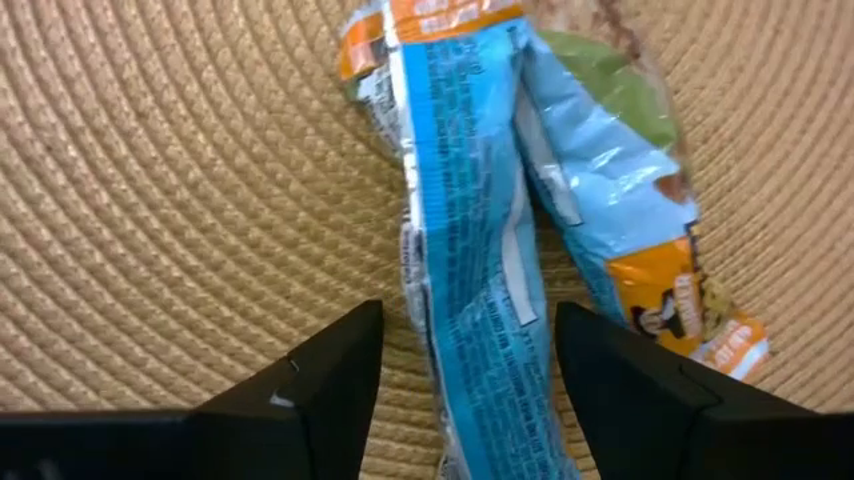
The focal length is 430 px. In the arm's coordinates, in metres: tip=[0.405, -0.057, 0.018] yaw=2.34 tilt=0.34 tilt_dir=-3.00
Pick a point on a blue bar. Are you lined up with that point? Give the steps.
Blue bar: at (474, 294)
Going straight down, the gripper lands at: (470, 319)
Offset right in the picture ~ -0.006 m
Offset up in the picture ~ 0.011 m
Picture right, in the arm's axes = (cos(yaw), sin(yaw)) = (cos(2.34), sin(2.34)) = (-0.696, 0.718)
Picture up, in the arm's axes = (-sin(yaw), cos(yaw)) = (-0.718, -0.696)
Move = offset right * picture right + offset up * picture up = -0.006 * (-0.696, 0.718) + 0.011 * (-0.718, -0.696) = (-0.004, -0.012) m
Target = tip + move = (0.405, -0.057) + (-0.004, -0.012) = (0.401, -0.069) m
Distance to move = sqrt((-0.004)**2 + (-0.012)**2) = 0.013 m
Lined up (within 0.02 m)? 0.013 < 0.02, so yes
